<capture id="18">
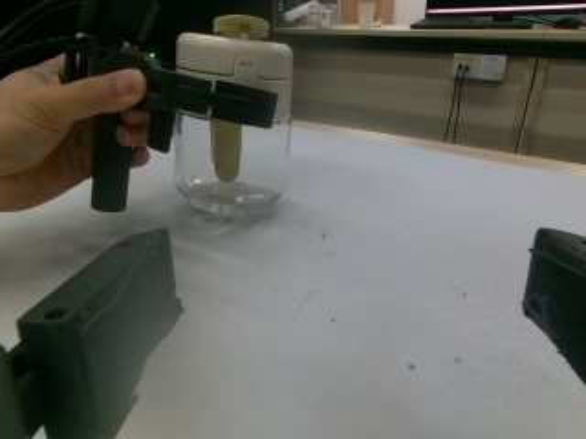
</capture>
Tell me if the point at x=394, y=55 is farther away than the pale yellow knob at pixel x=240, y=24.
Yes.
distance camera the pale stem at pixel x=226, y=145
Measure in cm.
Its depth is about 27 cm.
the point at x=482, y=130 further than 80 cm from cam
Yes.
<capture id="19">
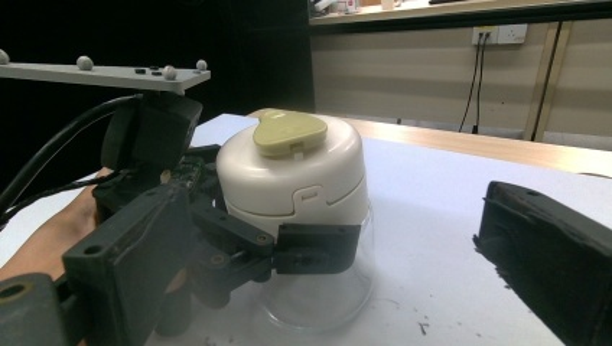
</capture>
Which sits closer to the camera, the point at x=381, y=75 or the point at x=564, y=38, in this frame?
I'd say the point at x=564, y=38.
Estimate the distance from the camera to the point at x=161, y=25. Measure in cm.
Its depth is about 82 cm.
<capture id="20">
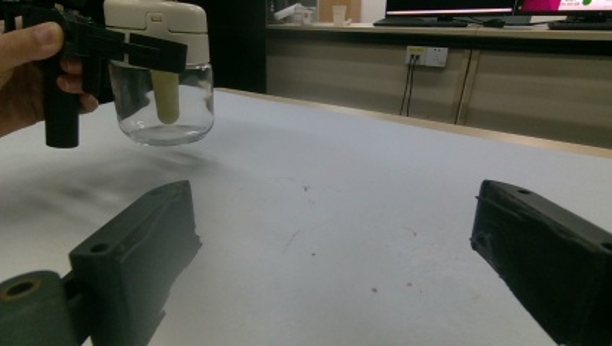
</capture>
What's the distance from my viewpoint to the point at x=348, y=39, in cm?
About 148 cm from the camera.
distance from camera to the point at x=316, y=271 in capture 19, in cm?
It's roughly 14 cm from the lens.
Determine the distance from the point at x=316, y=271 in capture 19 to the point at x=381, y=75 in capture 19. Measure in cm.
My estimate is 146 cm.
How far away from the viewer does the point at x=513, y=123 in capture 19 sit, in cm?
About 127 cm.
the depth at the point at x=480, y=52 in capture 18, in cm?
Roughly 127 cm.
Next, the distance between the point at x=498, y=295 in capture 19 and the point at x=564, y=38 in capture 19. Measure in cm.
Around 126 cm, point to point.
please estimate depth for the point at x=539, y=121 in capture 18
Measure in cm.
I'd estimate 128 cm.
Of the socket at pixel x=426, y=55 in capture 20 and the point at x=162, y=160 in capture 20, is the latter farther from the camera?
No.
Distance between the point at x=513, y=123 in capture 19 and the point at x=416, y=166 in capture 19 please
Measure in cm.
Somewhere around 120 cm.
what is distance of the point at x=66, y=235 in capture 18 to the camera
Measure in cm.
It's about 30 cm away.
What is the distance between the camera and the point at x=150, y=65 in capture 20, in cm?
I'd say 23 cm.
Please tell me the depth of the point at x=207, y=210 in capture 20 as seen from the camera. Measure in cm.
Estimated at 26 cm.
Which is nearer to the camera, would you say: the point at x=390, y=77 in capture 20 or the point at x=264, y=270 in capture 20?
The point at x=264, y=270 in capture 20 is closer.
